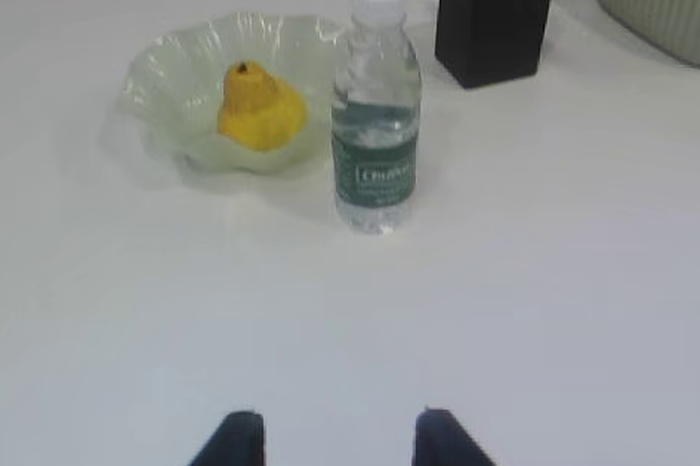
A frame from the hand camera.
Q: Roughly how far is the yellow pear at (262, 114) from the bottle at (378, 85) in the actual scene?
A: 0.138 m
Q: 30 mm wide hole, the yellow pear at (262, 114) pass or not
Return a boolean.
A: false
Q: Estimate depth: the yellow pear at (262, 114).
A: The camera is 0.566 m from the yellow pear at (262, 114).
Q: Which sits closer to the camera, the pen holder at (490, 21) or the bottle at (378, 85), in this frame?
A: the bottle
